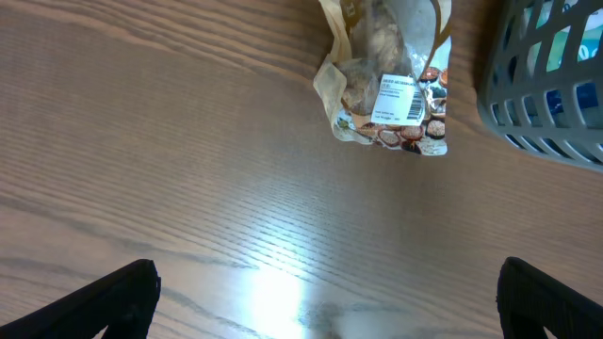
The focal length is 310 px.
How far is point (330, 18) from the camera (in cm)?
26.6
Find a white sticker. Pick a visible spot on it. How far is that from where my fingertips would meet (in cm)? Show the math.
Where the fingertips would meet: pixel (300, 277), depth ≈ 9.5 cm
White sticker: pixel (399, 109), depth ≈ 25.8 cm
Ahead = object depth - fingertip depth = 25.8 - 9.5 = 16.3 cm
Right of the fingertips ≈ 8.1 cm
Down from the fingertips ≈ -8.4 cm
Straight-line distance = √(ahead² + right² + down²) = √(16.3² + 8.1² + (-8.4)²) = 20.0 cm
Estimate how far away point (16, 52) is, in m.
0.293
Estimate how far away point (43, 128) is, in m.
0.299
